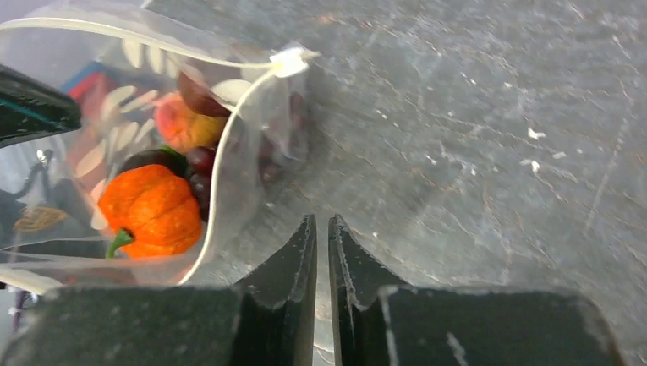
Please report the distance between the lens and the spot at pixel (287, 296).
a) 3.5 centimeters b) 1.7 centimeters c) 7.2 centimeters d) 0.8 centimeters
c
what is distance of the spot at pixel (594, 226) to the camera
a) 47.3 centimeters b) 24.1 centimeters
b
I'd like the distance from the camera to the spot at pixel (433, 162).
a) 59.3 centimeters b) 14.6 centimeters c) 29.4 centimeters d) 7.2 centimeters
c
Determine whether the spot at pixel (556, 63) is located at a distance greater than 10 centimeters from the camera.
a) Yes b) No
a
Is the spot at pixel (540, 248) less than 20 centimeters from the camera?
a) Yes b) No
b
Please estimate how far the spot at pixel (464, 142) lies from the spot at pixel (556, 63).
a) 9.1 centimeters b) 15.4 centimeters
a
